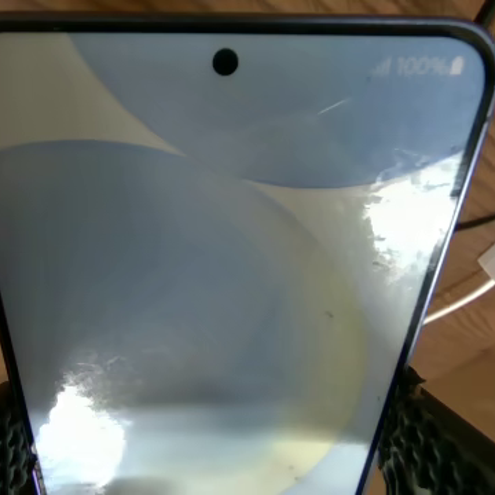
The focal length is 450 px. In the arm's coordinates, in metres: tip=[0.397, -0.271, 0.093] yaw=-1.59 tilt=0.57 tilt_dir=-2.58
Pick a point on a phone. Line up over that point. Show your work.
Phone: pixel (213, 248)
Spot straight below the gripper: (182, 406)
Gap right in the picture ≈ 0.009 m
Gap up in the picture ≈ 0.039 m
Picture right, in the arm's axes = (cos(yaw), sin(yaw)) = (cos(-1.59), sin(-1.59)) = (-0.019, -1.000)
Picture up, in the arm's axes = (-sin(yaw), cos(yaw)) = (1.000, -0.019)
Move = gap right × picture right + gap up × picture up = 0.009 × (-0.019, -1.000) + 0.039 × (1.000, -0.019) = (0.039, -0.010) m
New position = tip + move = (0.397, -0.271) + (0.039, -0.010) = (0.436, -0.281) m
Distance to move = √(0.039² + (-0.010)²) = 0.040 m
Lined up before the move (within 0.02 m)? 0.040 ≥ 0.02, so no
